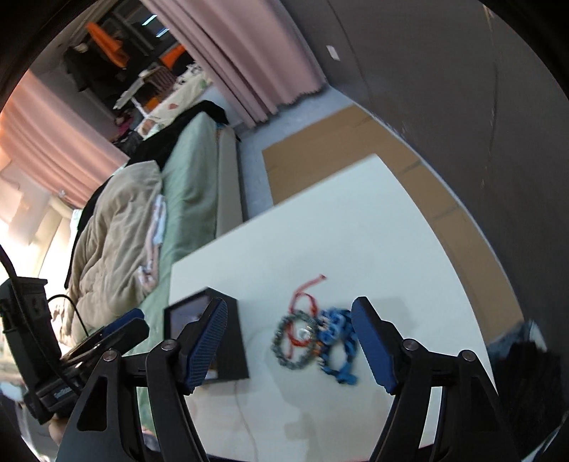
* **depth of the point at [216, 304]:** 10 centimeters
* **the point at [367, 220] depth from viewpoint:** 25 centimeters
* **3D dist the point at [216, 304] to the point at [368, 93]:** 118 centimeters
